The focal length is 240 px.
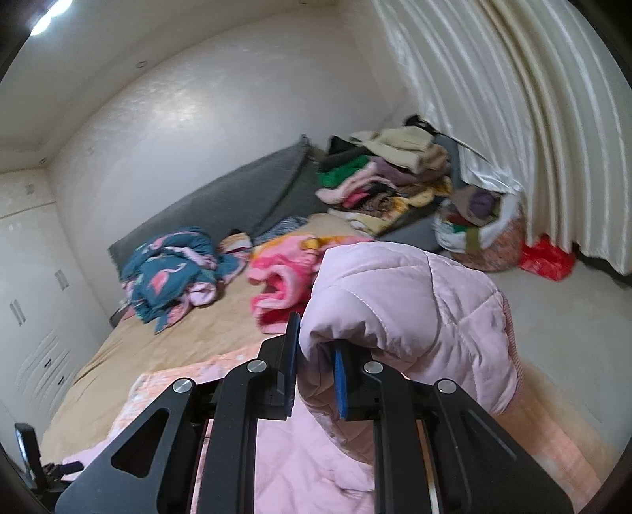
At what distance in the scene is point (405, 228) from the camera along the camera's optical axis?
4.670 feet

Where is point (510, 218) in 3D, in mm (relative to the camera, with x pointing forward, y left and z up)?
(900, -969, 207)

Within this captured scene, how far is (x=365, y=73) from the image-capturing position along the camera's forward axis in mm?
1837

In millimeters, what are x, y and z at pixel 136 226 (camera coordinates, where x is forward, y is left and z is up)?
(1904, 1761, 330)

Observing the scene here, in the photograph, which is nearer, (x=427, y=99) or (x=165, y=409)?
(x=165, y=409)

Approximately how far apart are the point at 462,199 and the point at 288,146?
1464 millimetres

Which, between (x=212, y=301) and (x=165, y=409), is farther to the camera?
(x=212, y=301)

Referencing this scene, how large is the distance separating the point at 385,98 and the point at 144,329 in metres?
2.708

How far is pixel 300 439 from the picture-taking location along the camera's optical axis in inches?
10.56

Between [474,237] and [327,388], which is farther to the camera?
[474,237]

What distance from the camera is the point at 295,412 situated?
313mm

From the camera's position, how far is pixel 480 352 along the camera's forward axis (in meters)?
0.095

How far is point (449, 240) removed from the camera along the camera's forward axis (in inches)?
46.10

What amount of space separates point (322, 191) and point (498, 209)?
1257mm

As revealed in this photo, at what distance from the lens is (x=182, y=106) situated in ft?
5.544

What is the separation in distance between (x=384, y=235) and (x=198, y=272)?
1066mm

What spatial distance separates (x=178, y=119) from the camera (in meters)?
1.724
